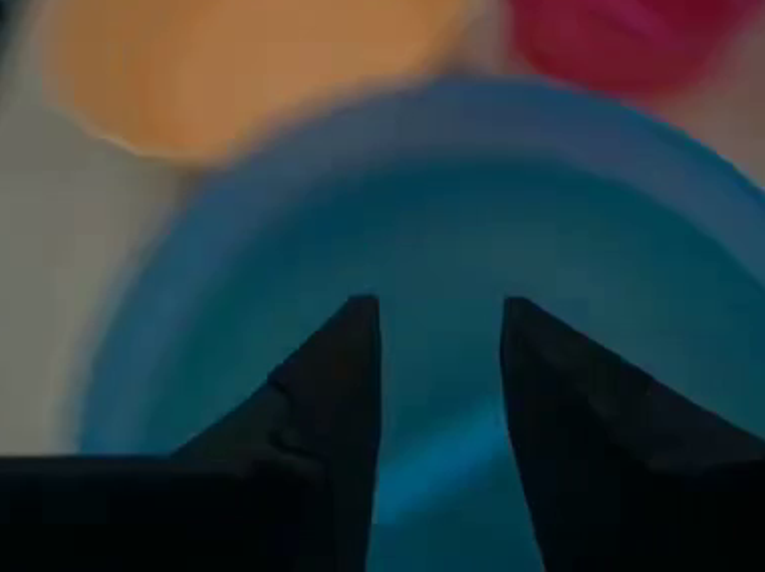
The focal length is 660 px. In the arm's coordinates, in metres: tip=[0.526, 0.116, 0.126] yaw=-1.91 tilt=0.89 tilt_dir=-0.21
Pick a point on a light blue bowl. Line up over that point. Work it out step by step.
Light blue bowl: pixel (468, 191)
Going straight down, the gripper lands at: (454, 426)
Gap right in the picture ≈ 0.009 m
Gap up in the picture ≈ 0.053 m
Picture right, in the arm's axes = (cos(yaw), sin(yaw)) = (cos(-1.91), sin(-1.91)) = (-0.333, -0.943)
Picture up, in the arm's axes = (-sin(yaw), cos(yaw)) = (0.943, -0.333)
Move = gap right × picture right + gap up × picture up = 0.009 × (-0.333, -0.943) + 0.053 × (0.943, -0.333) = (0.047, -0.026) m
New position = tip + move = (0.526, 0.116) + (0.047, -0.026) = (0.573, 0.090) m
Distance to move = √(0.047² + (-0.026)²) = 0.054 m
Already lined up (within 0.02 m)? 0.054 ≥ 0.02, so no
